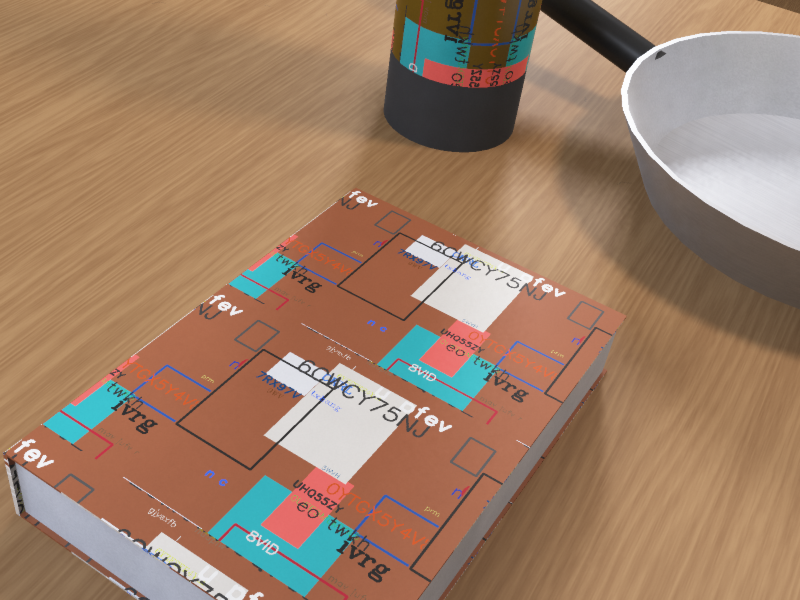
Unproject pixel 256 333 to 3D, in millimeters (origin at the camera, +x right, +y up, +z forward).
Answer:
(-54, -13, 370)

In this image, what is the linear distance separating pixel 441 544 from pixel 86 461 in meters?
0.116

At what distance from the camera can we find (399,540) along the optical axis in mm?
307

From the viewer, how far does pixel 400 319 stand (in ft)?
1.263

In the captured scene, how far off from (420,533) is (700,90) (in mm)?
386

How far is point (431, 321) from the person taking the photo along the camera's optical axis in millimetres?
386

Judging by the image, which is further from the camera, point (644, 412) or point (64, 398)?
point (644, 412)

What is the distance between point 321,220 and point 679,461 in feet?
0.584

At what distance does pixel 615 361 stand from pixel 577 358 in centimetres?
5.6

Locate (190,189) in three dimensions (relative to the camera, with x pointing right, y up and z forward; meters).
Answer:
(-0.103, 0.054, 0.488)

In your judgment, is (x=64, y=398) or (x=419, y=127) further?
(x=419, y=127)

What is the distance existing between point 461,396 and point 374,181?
0.185 metres

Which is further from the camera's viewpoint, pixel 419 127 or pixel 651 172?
pixel 419 127

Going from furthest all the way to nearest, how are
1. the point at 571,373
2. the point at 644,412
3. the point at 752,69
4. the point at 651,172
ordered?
1. the point at 752,69
2. the point at 651,172
3. the point at 644,412
4. the point at 571,373

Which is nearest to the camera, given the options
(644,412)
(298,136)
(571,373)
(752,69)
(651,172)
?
(571,373)

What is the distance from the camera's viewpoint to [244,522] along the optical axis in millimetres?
306

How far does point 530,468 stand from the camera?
14.68 inches

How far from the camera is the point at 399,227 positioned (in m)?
0.430

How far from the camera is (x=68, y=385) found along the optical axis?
383mm

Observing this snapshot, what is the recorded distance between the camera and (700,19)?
716 millimetres

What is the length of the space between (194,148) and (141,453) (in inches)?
9.22

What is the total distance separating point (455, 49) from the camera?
50.3 cm

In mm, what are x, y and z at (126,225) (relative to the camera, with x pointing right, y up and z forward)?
(-127, 35, 461)
